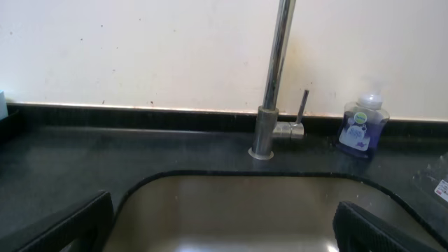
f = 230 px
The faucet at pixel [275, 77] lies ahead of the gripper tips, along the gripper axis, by 26.7 cm.
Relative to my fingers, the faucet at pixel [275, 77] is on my right.
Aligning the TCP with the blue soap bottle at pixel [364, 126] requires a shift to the right.
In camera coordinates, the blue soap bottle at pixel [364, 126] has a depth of 39.5 cm.
